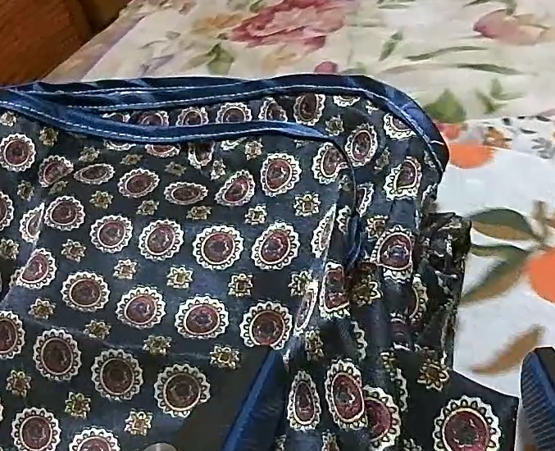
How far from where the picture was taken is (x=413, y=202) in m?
0.146

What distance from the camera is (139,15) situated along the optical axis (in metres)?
1.144

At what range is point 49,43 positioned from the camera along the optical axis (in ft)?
3.758

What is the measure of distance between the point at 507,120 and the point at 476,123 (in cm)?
4.1

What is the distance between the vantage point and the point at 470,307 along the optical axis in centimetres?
14.2

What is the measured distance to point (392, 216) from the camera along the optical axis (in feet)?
0.475

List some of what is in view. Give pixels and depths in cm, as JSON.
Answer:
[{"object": "hanging fabric", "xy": [121, 275], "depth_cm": 16.8}]

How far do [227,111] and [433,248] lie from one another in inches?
3.70

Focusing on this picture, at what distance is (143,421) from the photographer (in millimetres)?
135

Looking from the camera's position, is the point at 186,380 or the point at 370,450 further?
the point at 186,380

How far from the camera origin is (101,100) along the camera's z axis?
8.10 inches

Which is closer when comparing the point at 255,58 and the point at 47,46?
the point at 255,58

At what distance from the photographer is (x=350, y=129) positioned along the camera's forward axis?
0.169 meters

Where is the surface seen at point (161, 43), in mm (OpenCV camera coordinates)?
(-258, -374, 1014)

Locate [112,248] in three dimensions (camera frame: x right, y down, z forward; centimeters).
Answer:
(-5.9, 0.8, 17.5)

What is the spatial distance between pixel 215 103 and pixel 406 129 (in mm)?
76

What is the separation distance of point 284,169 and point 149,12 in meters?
1.135

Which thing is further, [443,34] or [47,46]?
[47,46]
